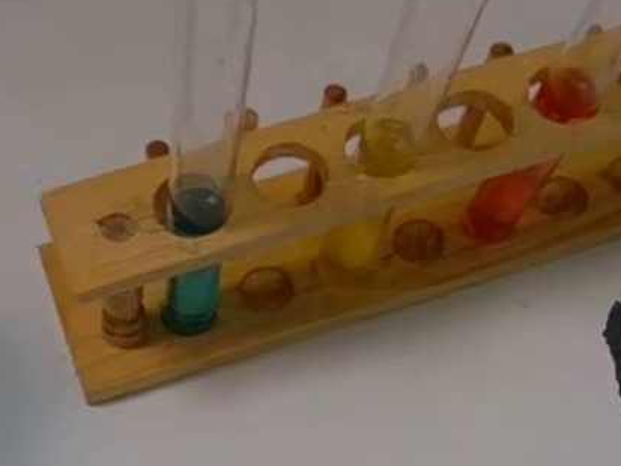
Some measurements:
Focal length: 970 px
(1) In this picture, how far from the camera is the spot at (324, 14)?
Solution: 17.7 in.
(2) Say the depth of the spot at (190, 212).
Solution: 11.1 in.
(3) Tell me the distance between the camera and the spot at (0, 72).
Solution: 16.3 in.
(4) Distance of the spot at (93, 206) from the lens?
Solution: 11.0 in.
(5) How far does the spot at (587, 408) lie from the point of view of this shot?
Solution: 14.3 in.
